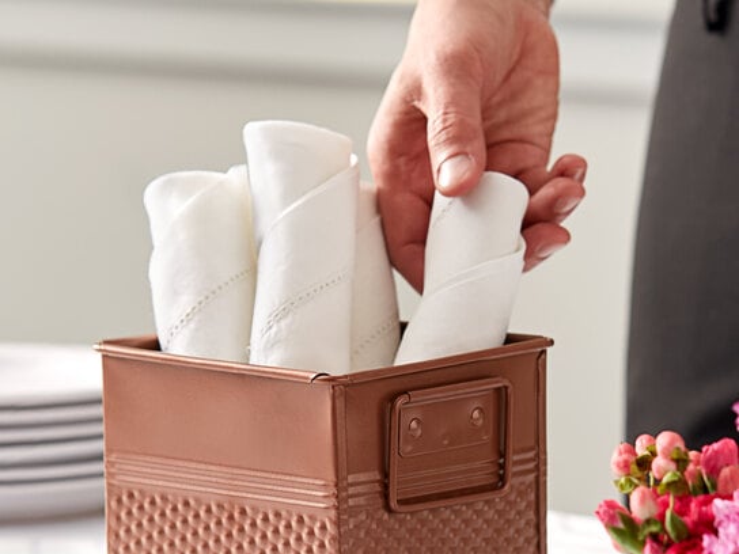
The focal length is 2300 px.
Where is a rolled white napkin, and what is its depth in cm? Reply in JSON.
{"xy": [303, 243], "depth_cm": 98.5}
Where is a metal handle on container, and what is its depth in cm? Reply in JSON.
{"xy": [450, 444], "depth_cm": 98.1}
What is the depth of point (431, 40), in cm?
117.9
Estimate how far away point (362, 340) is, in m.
1.029
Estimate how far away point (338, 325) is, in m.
0.995
